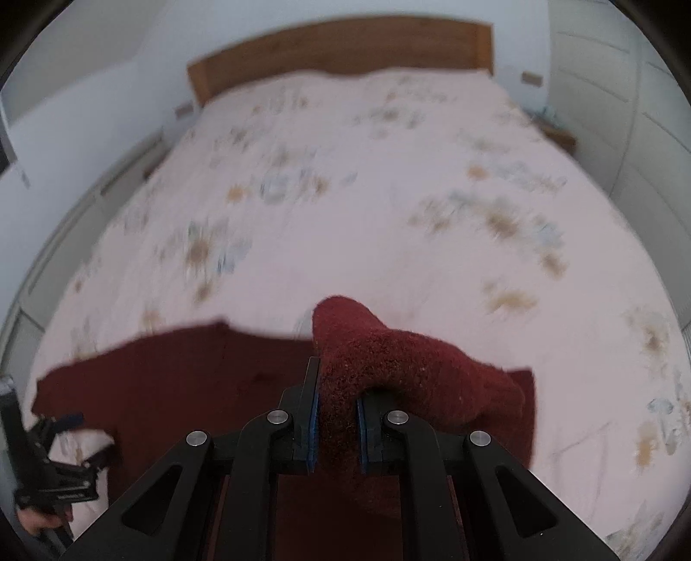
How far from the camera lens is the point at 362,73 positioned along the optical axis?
103.3 cm

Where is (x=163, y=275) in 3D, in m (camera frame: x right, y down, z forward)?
(-0.336, -0.039, 0.424)

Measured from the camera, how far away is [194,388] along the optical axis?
27.9 cm

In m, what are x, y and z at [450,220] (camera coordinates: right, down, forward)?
(0.178, -0.121, 0.395)

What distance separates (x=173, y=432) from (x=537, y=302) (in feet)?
1.62

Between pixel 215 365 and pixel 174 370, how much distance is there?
67 millimetres

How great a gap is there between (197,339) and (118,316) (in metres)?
0.25

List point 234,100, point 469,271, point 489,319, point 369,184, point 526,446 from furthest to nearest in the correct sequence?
point 234,100 > point 369,184 > point 469,271 > point 489,319 > point 526,446

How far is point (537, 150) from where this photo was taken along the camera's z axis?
1.793 ft

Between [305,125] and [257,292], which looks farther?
[305,125]

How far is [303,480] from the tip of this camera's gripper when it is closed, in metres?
0.17

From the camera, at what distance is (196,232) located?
1.591ft

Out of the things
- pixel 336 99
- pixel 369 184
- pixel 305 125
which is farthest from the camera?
pixel 336 99

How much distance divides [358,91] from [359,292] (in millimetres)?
993

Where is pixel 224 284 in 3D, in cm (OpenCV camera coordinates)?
(-17.7, -1.8, 38.1)

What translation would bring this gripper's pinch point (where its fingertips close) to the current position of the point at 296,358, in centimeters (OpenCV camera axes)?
(-5.1, 3.4, 15.9)

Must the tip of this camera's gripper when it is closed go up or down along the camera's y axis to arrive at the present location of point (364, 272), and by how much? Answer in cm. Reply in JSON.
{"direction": "up", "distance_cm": 6.8}

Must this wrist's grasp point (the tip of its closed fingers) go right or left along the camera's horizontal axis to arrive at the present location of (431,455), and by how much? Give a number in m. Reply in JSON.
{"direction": "right", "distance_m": 0.022}

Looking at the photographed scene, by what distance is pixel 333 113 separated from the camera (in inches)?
30.70

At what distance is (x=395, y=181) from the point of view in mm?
483

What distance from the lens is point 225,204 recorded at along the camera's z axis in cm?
53.0

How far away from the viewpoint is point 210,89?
1.12 meters

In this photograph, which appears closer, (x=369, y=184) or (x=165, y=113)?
(x=369, y=184)

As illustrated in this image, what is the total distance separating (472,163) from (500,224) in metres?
0.23

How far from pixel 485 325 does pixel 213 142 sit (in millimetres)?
1055

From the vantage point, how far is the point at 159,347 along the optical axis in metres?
0.32

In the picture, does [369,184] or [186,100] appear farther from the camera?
[186,100]
